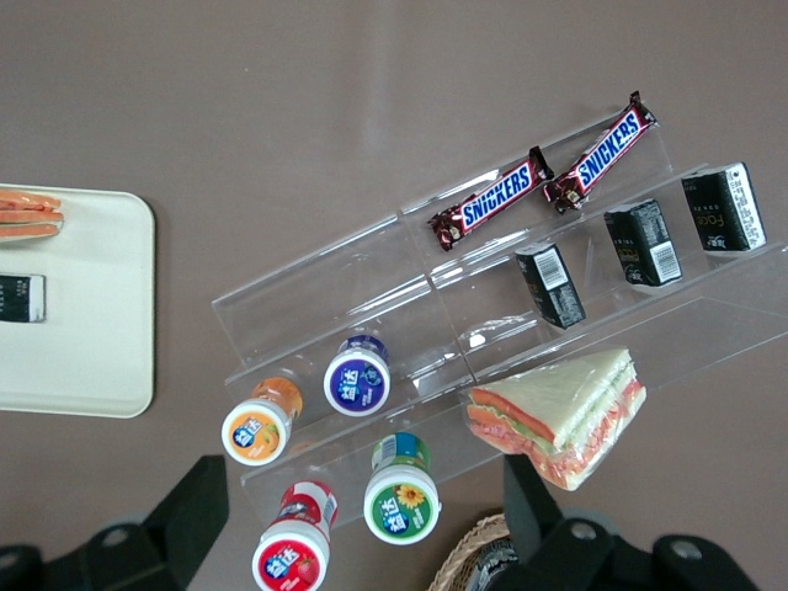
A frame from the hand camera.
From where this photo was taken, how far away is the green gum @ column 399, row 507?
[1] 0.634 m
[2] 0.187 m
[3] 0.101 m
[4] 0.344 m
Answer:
4
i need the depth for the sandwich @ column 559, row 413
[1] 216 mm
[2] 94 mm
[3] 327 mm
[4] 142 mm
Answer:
3
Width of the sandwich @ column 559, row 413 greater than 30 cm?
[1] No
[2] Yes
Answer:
1
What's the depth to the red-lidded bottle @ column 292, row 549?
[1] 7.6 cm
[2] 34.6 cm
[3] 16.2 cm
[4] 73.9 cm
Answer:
2
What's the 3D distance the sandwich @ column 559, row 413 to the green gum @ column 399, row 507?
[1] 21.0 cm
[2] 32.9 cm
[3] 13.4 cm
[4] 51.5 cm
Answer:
3
